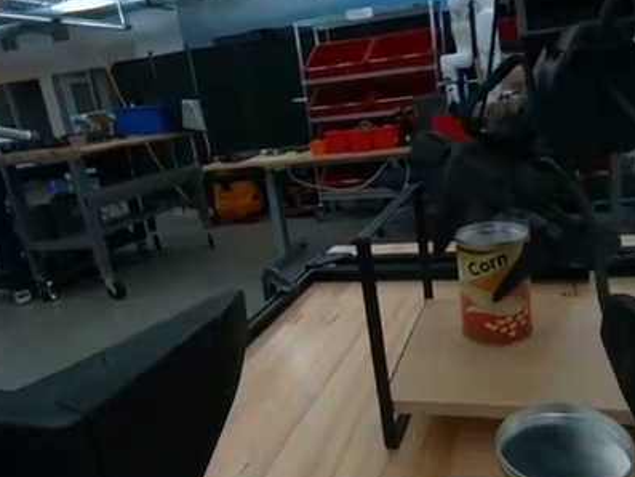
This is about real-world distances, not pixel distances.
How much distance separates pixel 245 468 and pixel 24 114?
5598 millimetres

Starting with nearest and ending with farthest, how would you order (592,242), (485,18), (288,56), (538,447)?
(538,447), (592,242), (485,18), (288,56)

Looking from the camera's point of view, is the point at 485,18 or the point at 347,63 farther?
the point at 347,63

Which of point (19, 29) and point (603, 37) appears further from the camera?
point (19, 29)

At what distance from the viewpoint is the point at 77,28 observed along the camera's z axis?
16.911ft

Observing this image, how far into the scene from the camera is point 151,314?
3.25 meters

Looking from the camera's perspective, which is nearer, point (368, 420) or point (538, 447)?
point (538, 447)

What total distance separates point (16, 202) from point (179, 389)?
4.20 meters

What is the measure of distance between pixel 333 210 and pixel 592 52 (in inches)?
153.63

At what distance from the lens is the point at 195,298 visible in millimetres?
3387

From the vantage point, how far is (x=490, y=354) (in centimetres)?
44.5

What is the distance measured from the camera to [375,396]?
500 millimetres

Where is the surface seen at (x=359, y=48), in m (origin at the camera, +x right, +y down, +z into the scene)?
(0.303, -1.344, 3.641)

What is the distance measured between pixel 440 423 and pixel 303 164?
301.2cm

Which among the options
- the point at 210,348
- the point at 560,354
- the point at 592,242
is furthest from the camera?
the point at 560,354

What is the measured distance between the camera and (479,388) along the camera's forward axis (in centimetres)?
40.0

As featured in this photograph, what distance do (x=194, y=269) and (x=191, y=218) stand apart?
5.431ft

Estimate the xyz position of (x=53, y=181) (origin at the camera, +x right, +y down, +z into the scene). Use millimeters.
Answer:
(-1854, -407, 3965)

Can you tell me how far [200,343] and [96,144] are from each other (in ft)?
12.93

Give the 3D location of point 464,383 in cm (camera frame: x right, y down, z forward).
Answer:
(12.0, 11.7, 40.9)

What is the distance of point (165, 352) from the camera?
78 mm

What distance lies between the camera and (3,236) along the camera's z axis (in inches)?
153.53

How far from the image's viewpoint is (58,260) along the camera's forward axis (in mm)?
4044
